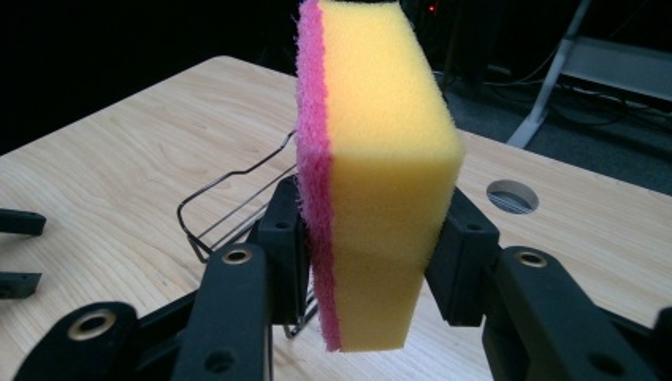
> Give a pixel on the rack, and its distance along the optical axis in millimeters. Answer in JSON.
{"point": [238, 197], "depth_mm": 367}
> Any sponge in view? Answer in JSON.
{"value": true}
